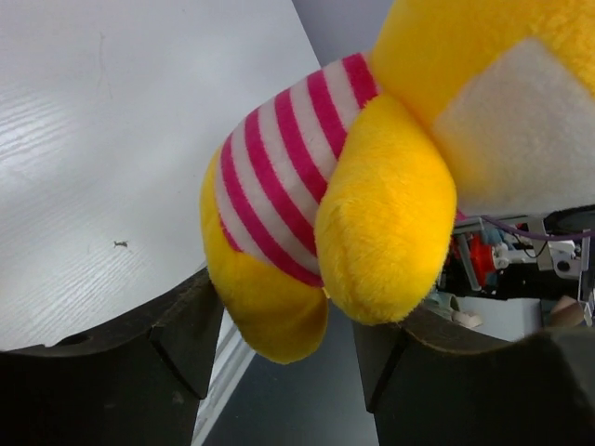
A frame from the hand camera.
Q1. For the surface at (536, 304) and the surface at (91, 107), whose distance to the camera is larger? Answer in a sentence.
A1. From the camera's viewpoint, the farther of the surface at (536, 304) and the surface at (91, 107) is the surface at (536, 304).

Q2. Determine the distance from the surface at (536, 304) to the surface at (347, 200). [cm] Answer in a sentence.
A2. The estimated distance from the surface at (347, 200) to the surface at (536, 304) is 295.8 cm.

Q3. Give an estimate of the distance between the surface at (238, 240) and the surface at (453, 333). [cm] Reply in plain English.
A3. Straight-line distance, the surface at (238, 240) to the surface at (453, 333): 5.7 cm.

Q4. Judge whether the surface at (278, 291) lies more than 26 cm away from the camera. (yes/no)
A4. No.

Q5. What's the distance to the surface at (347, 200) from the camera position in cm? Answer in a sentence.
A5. The surface at (347, 200) appears at a camera distance of 7.2 cm.

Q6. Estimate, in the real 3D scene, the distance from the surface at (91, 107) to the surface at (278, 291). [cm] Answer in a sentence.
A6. The distance separating the surface at (91, 107) and the surface at (278, 291) is roughly 31.0 cm.

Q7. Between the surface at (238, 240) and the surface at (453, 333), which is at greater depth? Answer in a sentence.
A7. Of the surface at (238, 240) and the surface at (453, 333), the one with the larger depth is the surface at (238, 240).

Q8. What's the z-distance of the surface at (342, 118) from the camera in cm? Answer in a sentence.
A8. In camera coordinates, the surface at (342, 118) has a depth of 8.1 cm.

